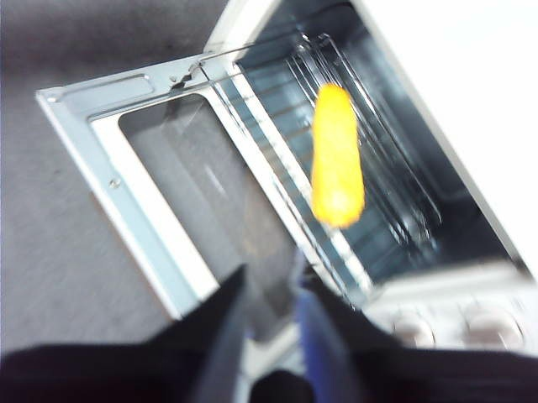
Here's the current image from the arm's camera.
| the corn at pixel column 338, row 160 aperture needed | 3.8 centimeters |
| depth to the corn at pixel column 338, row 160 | 30.2 centimeters |
